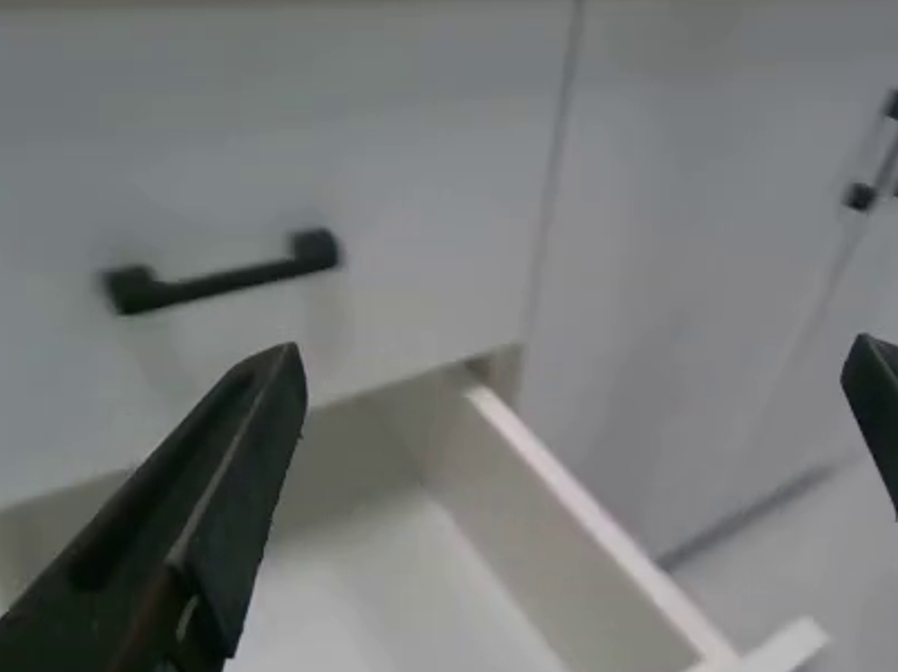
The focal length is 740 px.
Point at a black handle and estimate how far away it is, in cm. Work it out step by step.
Location: (137, 289)
Edges: (107, 295), (337, 249)
Span in the image = sqrt((337 - 107)**2 + (295 - 249)**2) = 235 px
Real span ~ 10.0 cm
Depth = focal length * real span / span in the image = 740 * 10.0 / 235 = 31.5 cm
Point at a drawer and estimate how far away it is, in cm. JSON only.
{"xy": [59, 144], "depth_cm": 27.6}
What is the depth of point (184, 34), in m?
0.277
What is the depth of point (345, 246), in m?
0.380
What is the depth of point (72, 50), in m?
0.259
